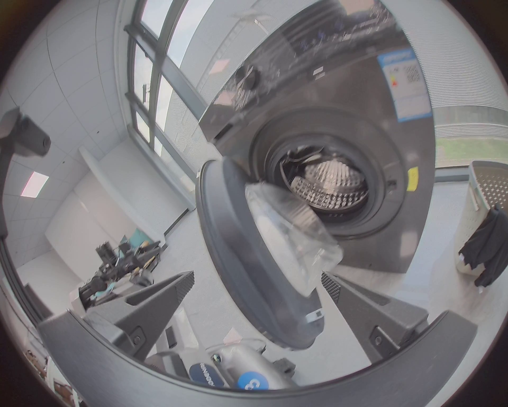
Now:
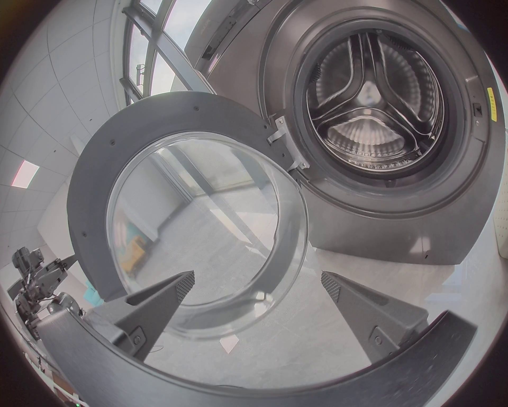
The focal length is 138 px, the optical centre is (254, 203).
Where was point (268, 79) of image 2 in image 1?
[254, 160]
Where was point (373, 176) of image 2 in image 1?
[322, 210]
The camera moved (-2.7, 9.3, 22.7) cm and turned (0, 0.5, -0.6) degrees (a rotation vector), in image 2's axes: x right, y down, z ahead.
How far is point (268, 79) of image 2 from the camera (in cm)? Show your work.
Same point in image 1: (254, 160)
Lens distortion: too large to triangulate
Depth by eye: about 19.9 cm
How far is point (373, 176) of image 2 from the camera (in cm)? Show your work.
Same point in image 1: (322, 210)
Lens distortion: too large to triangulate
Depth by eye: about 25.3 cm
